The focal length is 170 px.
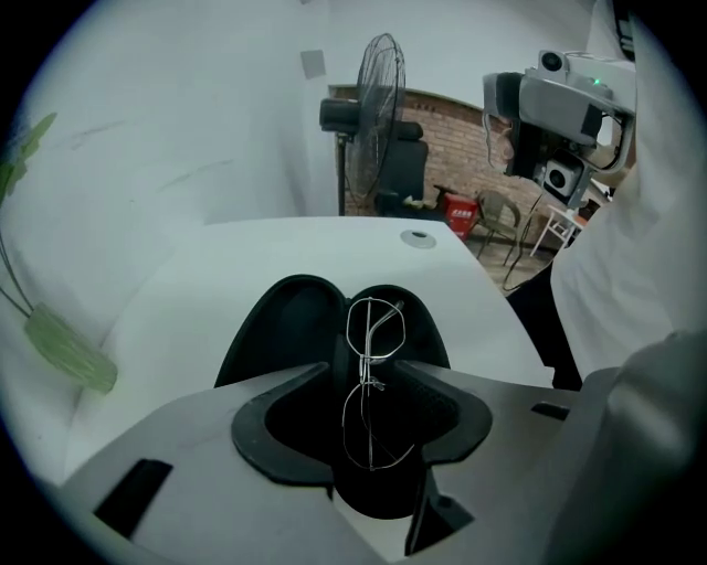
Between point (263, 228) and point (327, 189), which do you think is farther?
point (327, 189)

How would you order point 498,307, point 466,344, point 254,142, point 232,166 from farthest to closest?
1. point 254,142
2. point 232,166
3. point 498,307
4. point 466,344

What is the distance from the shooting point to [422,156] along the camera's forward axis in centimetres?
117.0

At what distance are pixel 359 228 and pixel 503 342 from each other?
0.926 ft

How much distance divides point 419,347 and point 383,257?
0.472 ft

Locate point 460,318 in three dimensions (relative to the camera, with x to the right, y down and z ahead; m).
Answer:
(0.117, 0.041, 0.169)

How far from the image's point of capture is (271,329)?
0.146 m

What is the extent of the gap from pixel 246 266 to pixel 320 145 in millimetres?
1349

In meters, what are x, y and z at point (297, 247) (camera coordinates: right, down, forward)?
(-0.095, -0.056, 0.258)

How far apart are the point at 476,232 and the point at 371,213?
1350 mm

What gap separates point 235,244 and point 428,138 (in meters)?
1.775

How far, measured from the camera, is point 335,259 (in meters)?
0.238

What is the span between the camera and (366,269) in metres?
0.223

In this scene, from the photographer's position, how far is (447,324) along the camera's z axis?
16.3 cm

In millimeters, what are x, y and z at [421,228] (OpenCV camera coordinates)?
(133, -110, 320)

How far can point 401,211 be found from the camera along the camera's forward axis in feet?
3.708

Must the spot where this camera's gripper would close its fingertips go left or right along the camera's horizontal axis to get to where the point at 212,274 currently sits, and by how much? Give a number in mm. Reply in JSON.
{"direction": "left", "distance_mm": 227}

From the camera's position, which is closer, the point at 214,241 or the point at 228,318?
the point at 228,318

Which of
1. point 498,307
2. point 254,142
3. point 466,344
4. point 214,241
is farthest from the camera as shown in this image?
point 254,142

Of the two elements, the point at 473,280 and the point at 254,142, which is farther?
the point at 254,142

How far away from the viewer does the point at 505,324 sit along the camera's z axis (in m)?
0.160

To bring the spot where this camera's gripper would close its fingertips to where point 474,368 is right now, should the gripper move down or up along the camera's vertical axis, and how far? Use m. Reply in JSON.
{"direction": "down", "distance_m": 0.028}

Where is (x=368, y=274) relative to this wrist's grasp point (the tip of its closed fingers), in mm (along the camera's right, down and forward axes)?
(8, -64, 108)

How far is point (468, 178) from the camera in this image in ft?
4.521

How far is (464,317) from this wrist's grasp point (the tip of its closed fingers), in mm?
131

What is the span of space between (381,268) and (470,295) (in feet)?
0.407

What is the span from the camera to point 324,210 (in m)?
1.423
